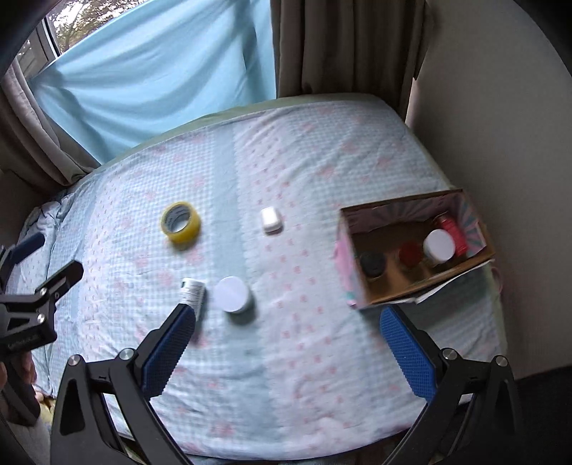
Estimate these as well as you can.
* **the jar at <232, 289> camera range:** 15.8 inches
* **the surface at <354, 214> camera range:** 15.2 inches
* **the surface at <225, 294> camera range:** 15.7 inches
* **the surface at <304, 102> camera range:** 25.9 inches
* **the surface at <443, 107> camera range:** 21.1 inches
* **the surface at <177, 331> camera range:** 3.4 inches
